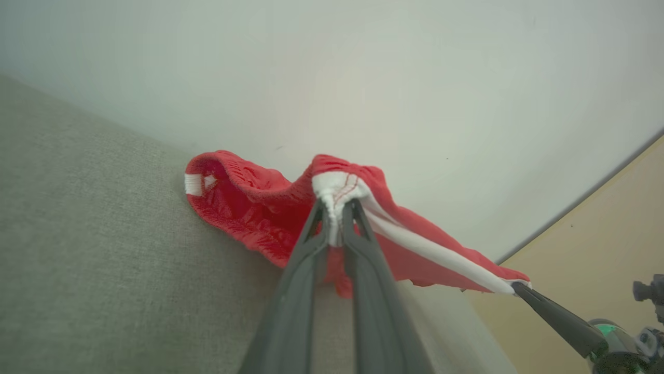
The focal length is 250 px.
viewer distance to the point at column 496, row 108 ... 60.5cm
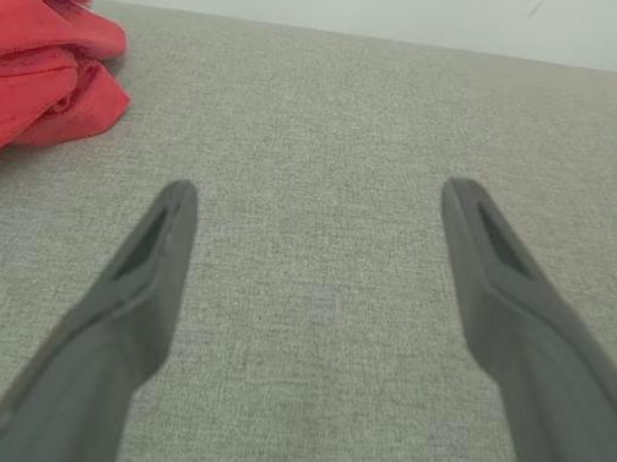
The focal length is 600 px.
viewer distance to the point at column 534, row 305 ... 7.9cm
